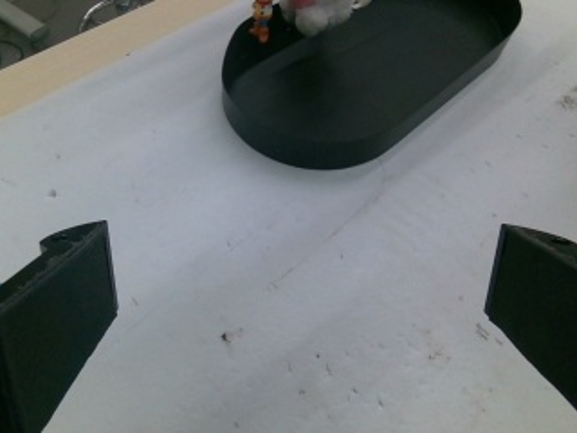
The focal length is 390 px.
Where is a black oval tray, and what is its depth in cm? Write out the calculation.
Position in the image: (332, 94)
Edge pixels: (225, 91), (473, 78)
Size in pixels = sqrt((473 - 225)**2 + (91 - 78)**2) = 248 px
Real size ~ 20.0 cm
Depth = focal length * real size / size in pixels = 390 * 20.0 / 248 = 31.5 cm
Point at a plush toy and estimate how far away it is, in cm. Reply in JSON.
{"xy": [307, 18], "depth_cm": 29.9}
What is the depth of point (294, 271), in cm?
24.0
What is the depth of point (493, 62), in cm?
33.6
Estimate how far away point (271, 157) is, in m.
0.283
